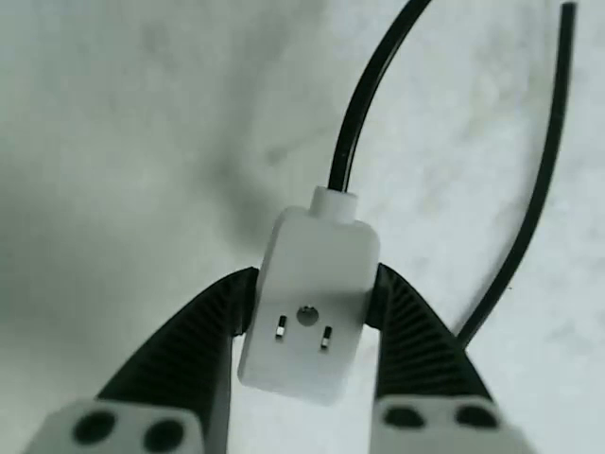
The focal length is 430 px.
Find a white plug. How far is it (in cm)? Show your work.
Position in the image: (319, 264)
Endpoints: (287, 394), (338, 192)
Apparent span = sqrt((338 - 287)^2 + (394 - 192)^2) = 208 px
Actual span: about 5.7 cm
Depth = focal length * actual span / apparent span = 430 * 5.7 / 208 = 11.8 cm
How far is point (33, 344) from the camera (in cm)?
16.9
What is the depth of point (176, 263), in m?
0.164
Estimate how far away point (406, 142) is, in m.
0.156
